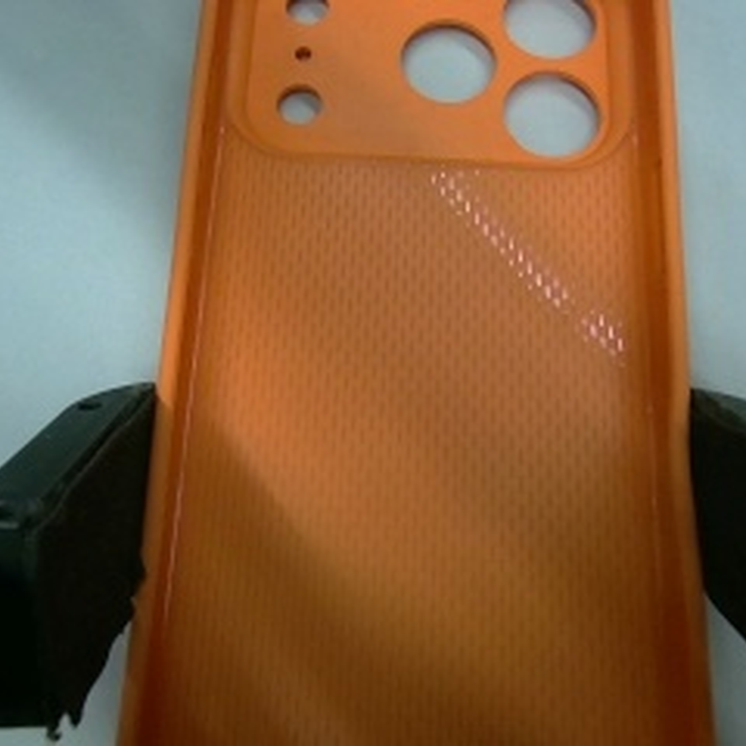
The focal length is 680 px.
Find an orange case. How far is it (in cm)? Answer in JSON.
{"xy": [424, 585], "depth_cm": 8.4}
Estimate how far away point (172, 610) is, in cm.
8.3
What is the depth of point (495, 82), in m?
0.103
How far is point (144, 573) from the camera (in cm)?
8.1
